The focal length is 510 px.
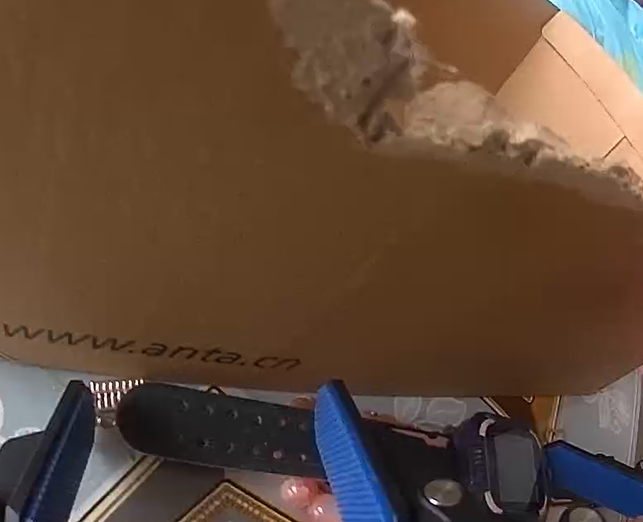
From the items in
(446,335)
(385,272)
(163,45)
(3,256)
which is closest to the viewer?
(163,45)

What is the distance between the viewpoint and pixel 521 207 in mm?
89

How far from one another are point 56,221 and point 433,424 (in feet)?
0.484

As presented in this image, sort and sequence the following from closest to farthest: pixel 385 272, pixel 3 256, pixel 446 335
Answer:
pixel 3 256, pixel 385 272, pixel 446 335

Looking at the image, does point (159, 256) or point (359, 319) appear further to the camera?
point (359, 319)

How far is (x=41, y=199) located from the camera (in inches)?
2.68

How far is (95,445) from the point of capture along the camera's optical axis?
113 mm

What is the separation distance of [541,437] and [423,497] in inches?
6.20

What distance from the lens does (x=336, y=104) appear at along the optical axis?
0.211 feet

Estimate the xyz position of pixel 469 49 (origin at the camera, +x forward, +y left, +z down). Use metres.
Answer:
(0.334, -0.112, -0.148)

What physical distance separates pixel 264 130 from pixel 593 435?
249 millimetres

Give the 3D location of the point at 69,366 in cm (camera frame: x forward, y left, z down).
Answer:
(11.5, 6.3, 2.7)

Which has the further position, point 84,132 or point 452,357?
point 452,357

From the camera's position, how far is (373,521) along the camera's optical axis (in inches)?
3.06

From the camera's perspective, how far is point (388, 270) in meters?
0.100

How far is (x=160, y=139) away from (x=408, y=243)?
0.049 meters

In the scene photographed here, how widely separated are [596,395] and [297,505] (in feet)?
0.660

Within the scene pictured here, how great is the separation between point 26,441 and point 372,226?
75 mm

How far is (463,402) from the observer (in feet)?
0.620

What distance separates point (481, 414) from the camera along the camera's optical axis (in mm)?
178

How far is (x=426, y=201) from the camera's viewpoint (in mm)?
84

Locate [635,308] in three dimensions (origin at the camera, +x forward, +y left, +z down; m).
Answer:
(0.146, -0.107, 0.014)

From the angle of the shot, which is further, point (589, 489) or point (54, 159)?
point (589, 489)
